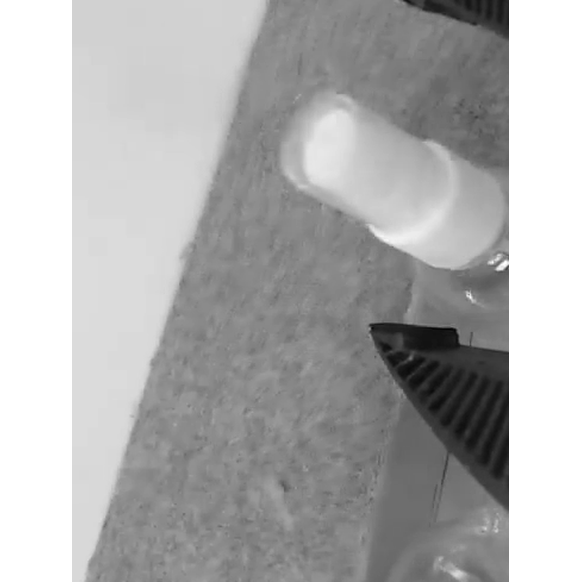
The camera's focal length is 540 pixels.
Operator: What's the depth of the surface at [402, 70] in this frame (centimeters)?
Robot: Close to 30.6 cm.
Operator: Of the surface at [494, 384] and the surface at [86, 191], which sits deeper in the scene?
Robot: I'd go with the surface at [86, 191].
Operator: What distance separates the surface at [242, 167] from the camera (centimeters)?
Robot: About 38.3 cm from the camera.
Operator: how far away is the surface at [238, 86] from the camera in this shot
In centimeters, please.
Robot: I'd say 40.1 cm.
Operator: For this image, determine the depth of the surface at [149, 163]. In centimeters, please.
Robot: 37.9 cm or so.
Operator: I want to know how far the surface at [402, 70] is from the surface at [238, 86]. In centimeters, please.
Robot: Best guess: 14.4 cm.
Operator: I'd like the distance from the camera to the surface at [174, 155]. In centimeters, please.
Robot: Roughly 38.7 cm from the viewpoint.
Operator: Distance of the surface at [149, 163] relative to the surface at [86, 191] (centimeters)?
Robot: They're about 4.8 cm apart.
